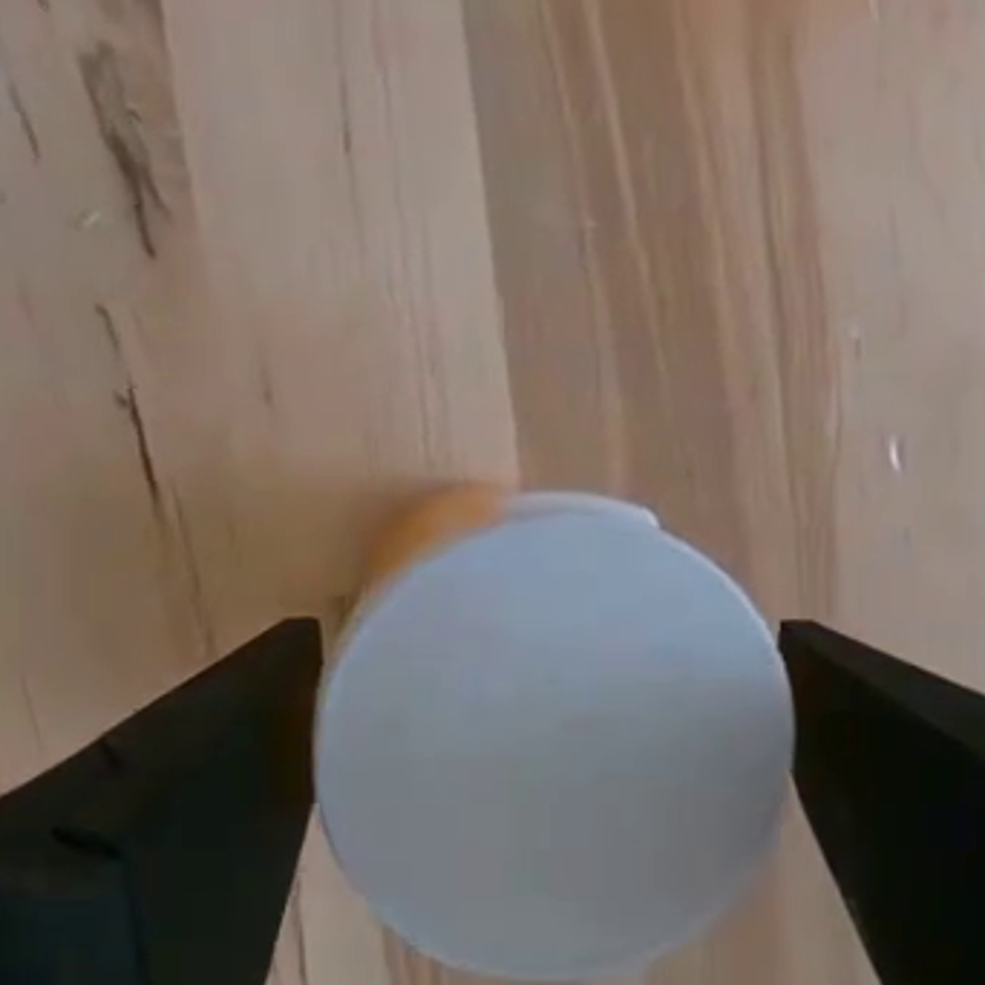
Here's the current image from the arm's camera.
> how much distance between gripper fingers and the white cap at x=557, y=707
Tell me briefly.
The gap from the gripper tips to the white cap at x=557, y=707 is around 2.3 cm.
